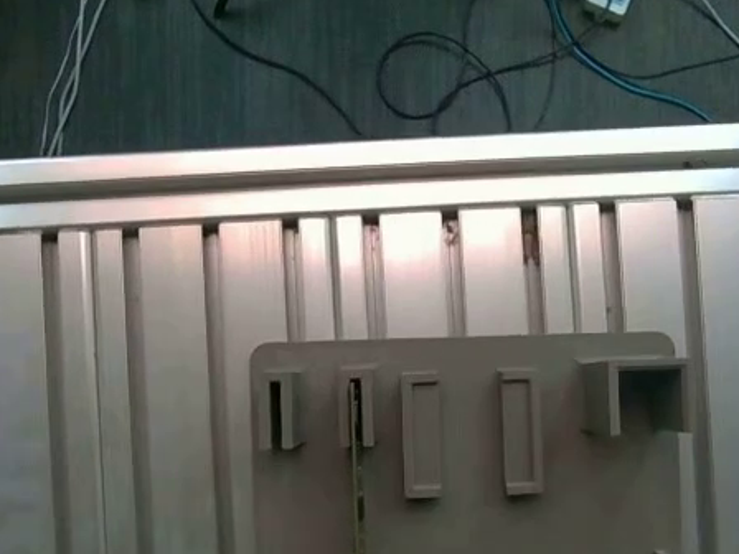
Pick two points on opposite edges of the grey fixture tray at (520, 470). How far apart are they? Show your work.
Actual span ≈ 20.4 cm
Edge pixels: (257, 551), (680, 539)
Span in the image = √((680 - 257)² + (551 - 539)²) = 423 px
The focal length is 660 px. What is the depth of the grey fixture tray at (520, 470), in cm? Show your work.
Depth = focal length · actual span / span in the image = 660 · 20.4 / 423 = 31.8 cm
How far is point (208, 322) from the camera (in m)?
0.32
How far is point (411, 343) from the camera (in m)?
0.32
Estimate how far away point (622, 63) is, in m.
1.19
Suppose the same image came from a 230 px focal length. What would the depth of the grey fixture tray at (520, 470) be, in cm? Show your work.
Depth = focal length · actual span / span in the image = 230 · 20.4 / 423 = 11.1 cm
